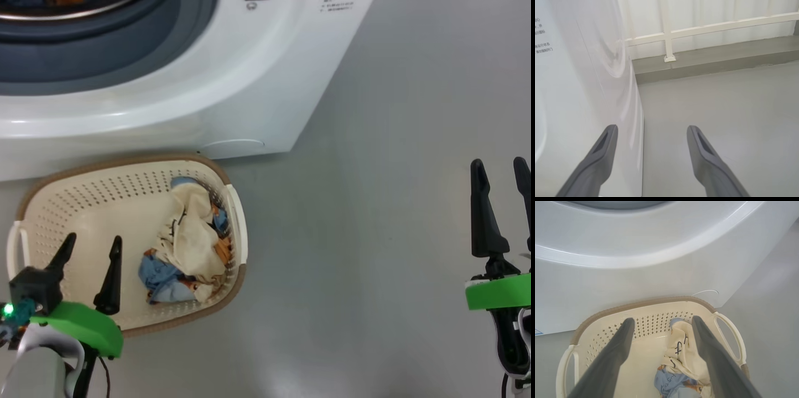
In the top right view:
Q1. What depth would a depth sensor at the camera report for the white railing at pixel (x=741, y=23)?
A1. about 96.9 centimeters

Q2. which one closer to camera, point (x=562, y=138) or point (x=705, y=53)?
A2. point (x=562, y=138)

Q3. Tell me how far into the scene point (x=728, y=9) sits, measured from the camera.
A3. about 99.2 centimeters

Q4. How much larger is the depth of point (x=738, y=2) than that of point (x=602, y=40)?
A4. about 65.3 centimeters

